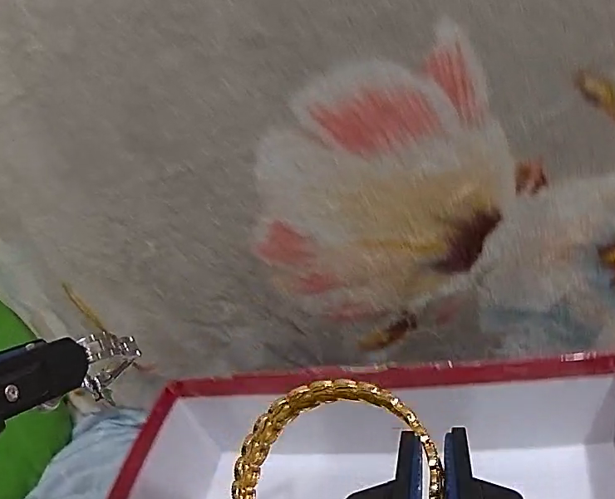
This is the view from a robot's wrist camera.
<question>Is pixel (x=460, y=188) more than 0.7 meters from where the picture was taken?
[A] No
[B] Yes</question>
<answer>[A] No</answer>
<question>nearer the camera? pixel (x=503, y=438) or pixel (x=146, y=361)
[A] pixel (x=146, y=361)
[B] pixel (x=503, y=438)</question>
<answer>[B] pixel (x=503, y=438)</answer>
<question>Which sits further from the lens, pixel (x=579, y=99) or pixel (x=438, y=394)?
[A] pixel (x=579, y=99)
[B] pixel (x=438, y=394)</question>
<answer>[B] pixel (x=438, y=394)</answer>
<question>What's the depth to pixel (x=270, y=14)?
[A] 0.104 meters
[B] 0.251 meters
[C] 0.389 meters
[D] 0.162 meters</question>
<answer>[B] 0.251 meters</answer>
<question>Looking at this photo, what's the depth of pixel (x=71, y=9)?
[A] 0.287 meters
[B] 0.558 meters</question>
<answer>[A] 0.287 meters</answer>
